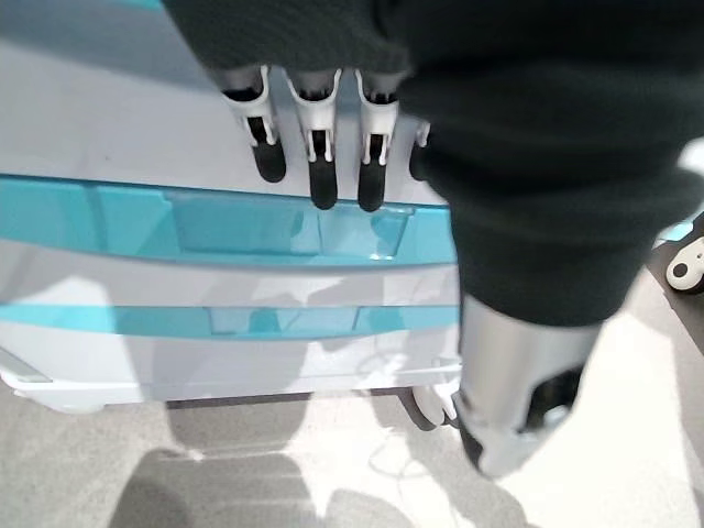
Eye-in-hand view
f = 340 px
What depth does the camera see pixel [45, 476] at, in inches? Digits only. 17.3
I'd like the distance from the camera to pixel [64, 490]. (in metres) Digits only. 0.435
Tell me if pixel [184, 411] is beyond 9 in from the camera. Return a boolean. True
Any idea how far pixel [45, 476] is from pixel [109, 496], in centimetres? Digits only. 8.8
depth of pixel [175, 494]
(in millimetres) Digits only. 452
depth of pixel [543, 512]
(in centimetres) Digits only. 51.6
